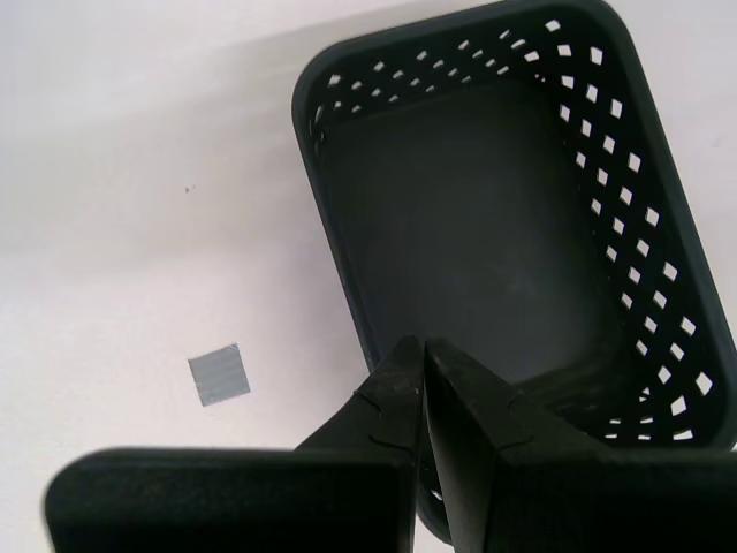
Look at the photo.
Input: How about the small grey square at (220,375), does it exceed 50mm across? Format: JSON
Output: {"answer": false}
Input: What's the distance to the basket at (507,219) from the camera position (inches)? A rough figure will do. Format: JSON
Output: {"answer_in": 9}
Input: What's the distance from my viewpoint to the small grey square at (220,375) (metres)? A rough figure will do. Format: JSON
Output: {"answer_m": 0.21}
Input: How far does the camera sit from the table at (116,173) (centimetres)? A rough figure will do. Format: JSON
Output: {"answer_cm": 21}
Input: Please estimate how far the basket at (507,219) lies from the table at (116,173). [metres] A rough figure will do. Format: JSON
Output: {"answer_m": 0.19}
